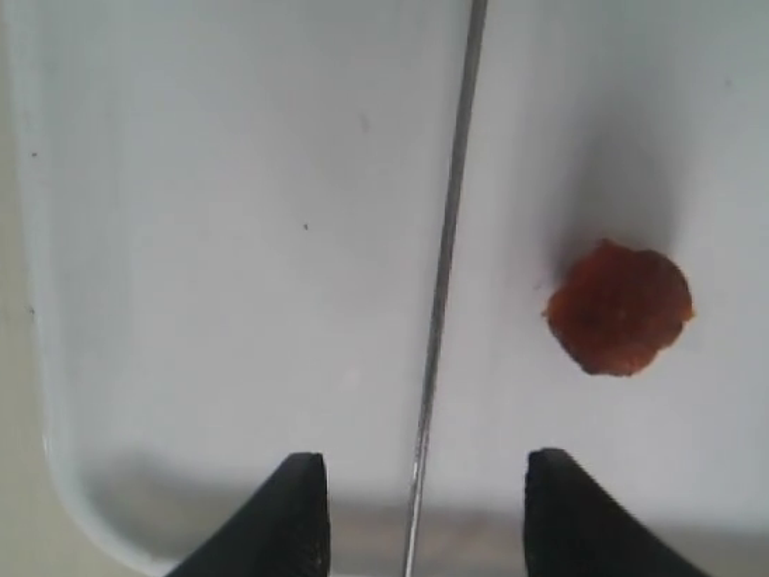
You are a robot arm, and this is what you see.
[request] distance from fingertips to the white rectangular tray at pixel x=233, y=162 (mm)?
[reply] 78 millimetres
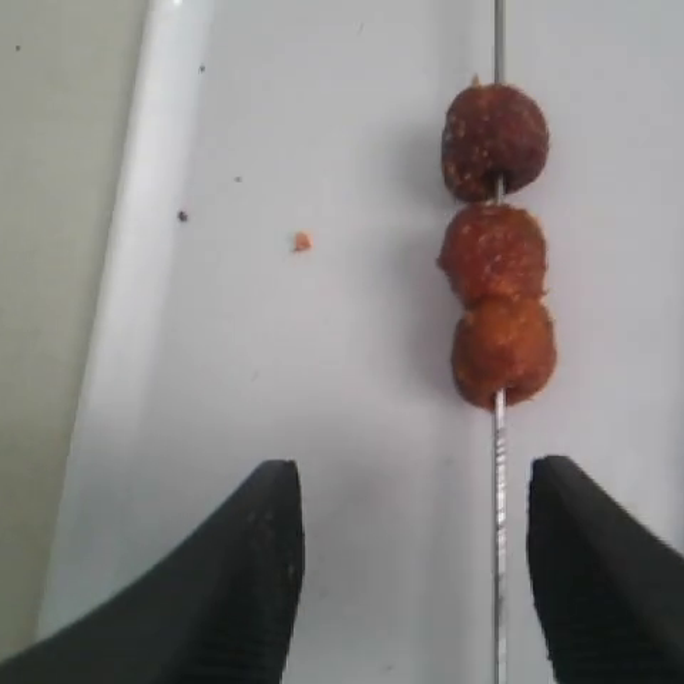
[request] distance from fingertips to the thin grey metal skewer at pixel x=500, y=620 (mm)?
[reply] 48 millimetres
